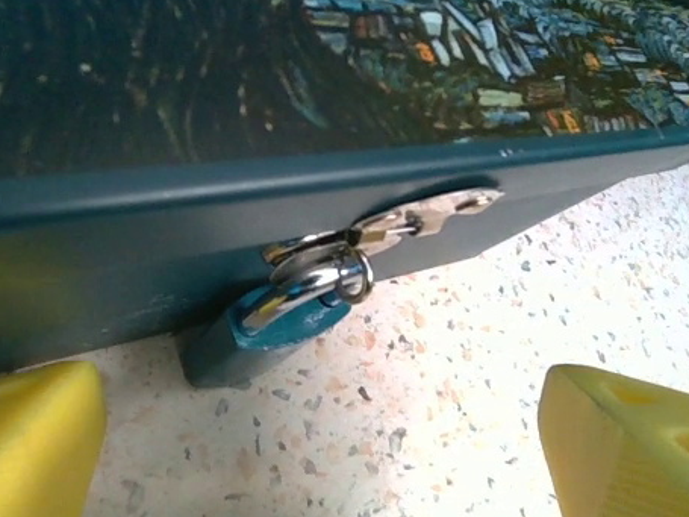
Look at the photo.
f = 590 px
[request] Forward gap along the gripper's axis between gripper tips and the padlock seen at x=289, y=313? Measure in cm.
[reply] That'd be 0.6 centimetres.
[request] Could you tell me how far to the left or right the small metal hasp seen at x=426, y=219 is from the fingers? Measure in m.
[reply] 0.013 metres to the right or so.
